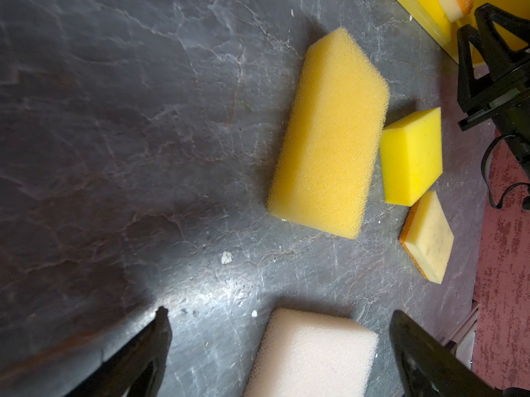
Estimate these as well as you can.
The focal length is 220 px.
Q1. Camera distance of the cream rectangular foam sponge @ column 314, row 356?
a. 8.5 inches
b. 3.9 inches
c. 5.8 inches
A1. c

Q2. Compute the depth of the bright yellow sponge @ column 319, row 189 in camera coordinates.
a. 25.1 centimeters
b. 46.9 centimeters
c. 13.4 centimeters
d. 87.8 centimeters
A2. c

